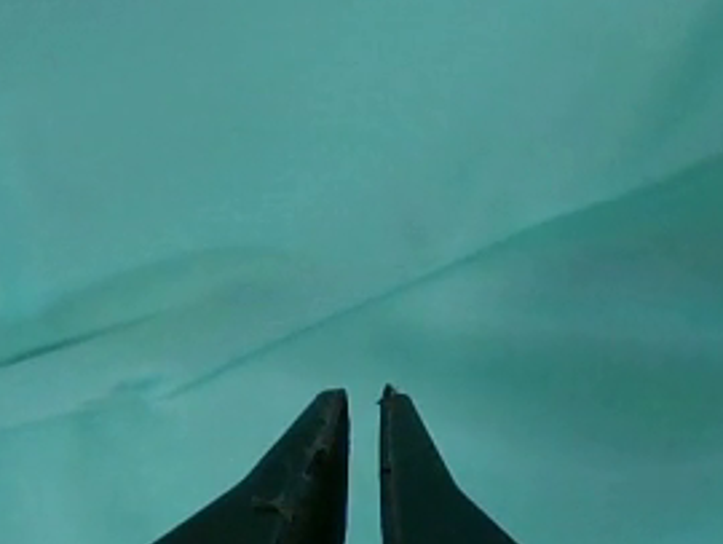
How far is the spot at pixel (486, 405) from where the picture was taken?
a. 4.1 centimetres
b. 1.9 centimetres
c. 19.6 centimetres
d. 9.0 centimetres
Answer: c
Distance of the spot at pixel (116, 306) from the lens?
a. 22.8 centimetres
b. 9.1 centimetres
c. 14.4 centimetres
d. 36.1 centimetres
Answer: a
What's the distance to the spot at pixel (28, 186) from the camera position?
a. 16.0 centimetres
b. 22.6 centimetres
Answer: b
Tell me how far into the scene the spot at pixel (689, 459) sits, measured from the camera.
a. 26.1 centimetres
b. 55.7 centimetres
c. 38.2 centimetres
d. 17.9 centimetres
Answer: d
